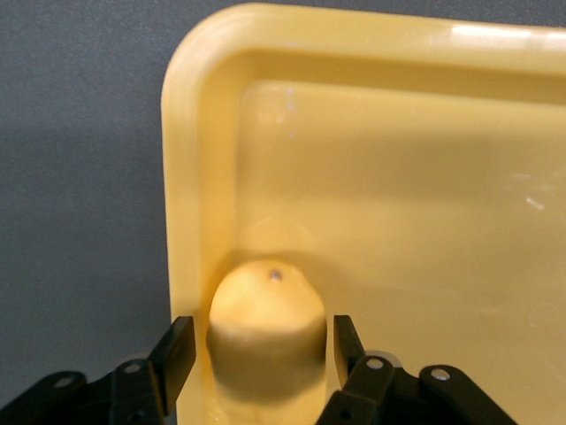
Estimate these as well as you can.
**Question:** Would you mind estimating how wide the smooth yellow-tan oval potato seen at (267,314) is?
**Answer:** Width-wise, the smooth yellow-tan oval potato seen at (267,314) comes in at 2.1 inches.

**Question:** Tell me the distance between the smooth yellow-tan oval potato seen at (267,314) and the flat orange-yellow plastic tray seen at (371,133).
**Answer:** The flat orange-yellow plastic tray seen at (371,133) lies at a distance from the smooth yellow-tan oval potato seen at (267,314) of about 3.6 inches.

